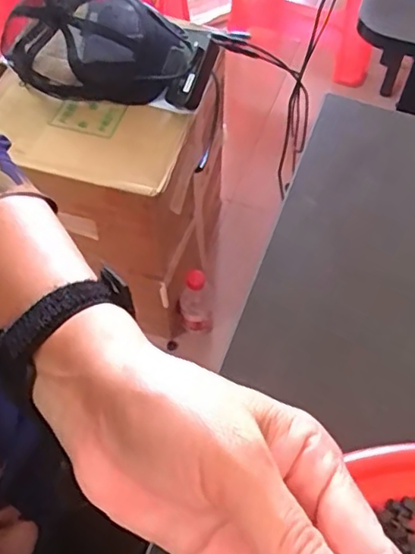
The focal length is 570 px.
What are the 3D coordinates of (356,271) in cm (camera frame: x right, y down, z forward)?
(9.4, -0.4, 35.9)

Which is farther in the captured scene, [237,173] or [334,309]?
[237,173]

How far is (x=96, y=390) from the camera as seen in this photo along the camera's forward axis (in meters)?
0.220

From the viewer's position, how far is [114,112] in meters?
0.785

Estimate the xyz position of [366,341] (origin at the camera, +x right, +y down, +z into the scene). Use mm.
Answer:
(94, 37, 342)

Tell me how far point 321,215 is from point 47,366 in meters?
0.205

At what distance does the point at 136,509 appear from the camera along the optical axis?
223 millimetres

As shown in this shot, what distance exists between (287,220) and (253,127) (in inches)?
45.45

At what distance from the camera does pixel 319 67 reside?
1.332 meters

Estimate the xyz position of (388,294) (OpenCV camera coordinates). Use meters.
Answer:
(0.112, 0.010, 0.352)

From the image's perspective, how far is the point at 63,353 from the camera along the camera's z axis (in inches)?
9.44

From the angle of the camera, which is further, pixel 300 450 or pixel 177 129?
pixel 177 129

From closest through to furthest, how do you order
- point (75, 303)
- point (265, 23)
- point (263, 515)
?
point (263, 515)
point (75, 303)
point (265, 23)

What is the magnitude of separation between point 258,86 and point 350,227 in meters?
1.039

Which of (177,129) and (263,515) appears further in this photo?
(177,129)

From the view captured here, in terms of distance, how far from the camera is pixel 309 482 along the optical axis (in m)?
0.206

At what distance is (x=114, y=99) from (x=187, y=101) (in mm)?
108

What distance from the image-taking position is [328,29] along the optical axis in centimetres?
131.8

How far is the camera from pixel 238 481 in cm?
19.1

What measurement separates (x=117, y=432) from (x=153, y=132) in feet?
2.001

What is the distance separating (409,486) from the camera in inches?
10.92

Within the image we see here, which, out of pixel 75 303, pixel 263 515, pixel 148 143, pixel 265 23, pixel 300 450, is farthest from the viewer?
pixel 265 23

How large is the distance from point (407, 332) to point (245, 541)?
17.0cm
